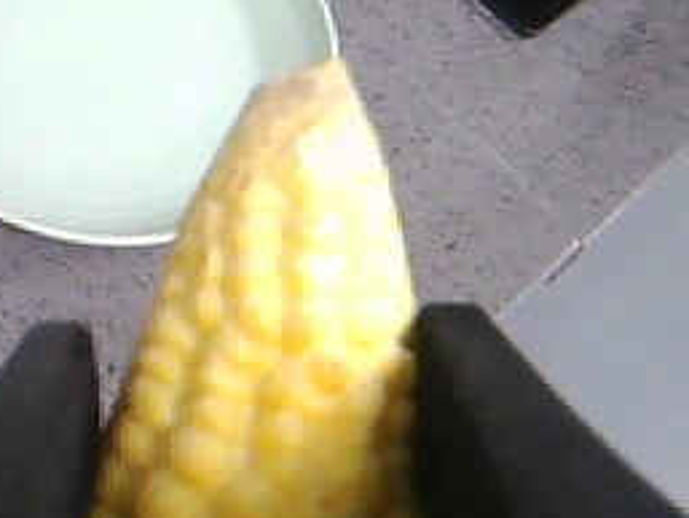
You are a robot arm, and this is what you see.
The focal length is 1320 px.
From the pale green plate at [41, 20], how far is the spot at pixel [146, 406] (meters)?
I'd say 0.475 meters.

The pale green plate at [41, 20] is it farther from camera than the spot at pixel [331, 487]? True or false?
True

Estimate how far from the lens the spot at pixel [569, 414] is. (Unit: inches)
3.8 inches, roughly.

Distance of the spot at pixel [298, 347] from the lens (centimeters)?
Looks like 10.7 centimeters.

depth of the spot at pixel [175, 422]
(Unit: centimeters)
Approximately 9.9 centimeters.

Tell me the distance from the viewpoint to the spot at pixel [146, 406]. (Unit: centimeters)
The depth is 10.0 centimeters.

